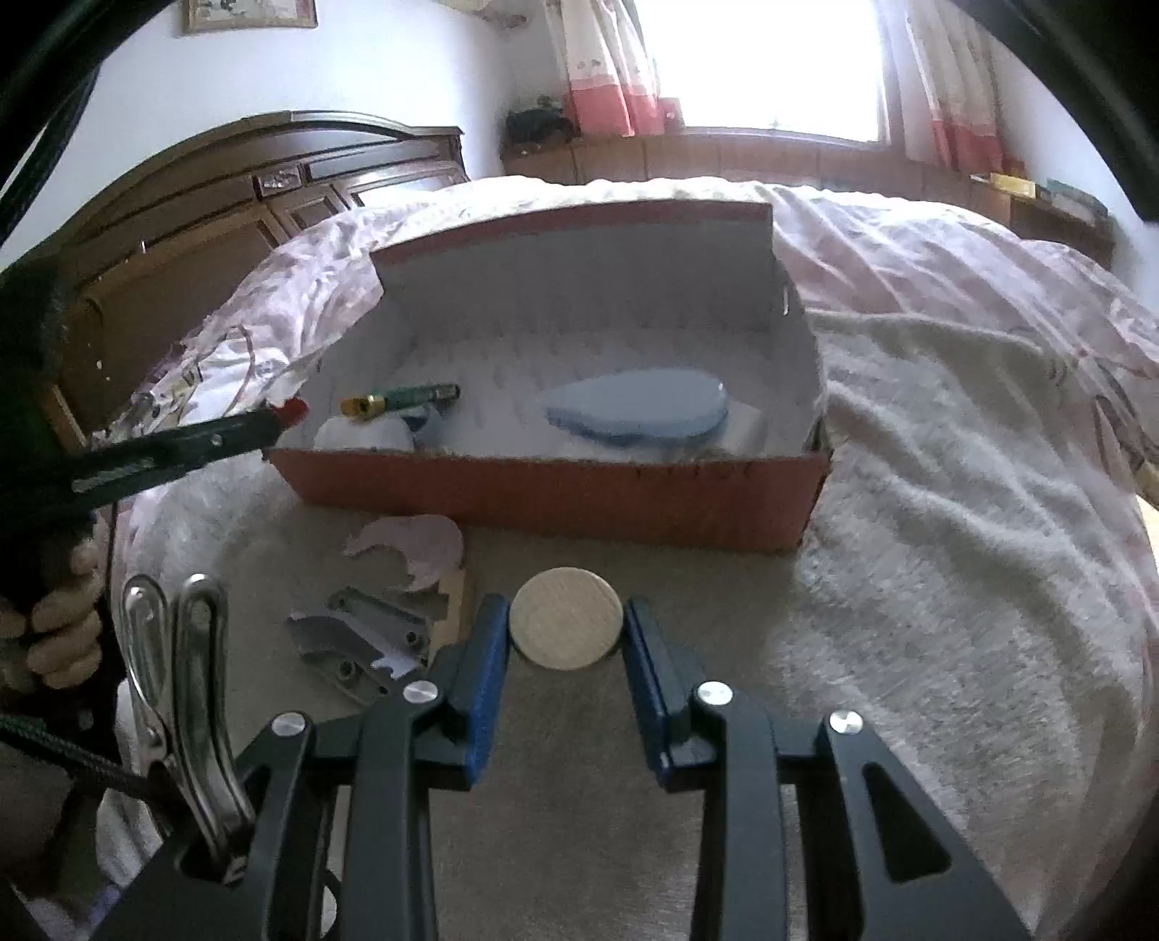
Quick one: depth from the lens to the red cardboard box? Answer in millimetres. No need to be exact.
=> That's 294 mm.
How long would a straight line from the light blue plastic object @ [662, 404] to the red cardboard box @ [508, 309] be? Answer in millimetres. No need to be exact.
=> Estimated: 174 mm.
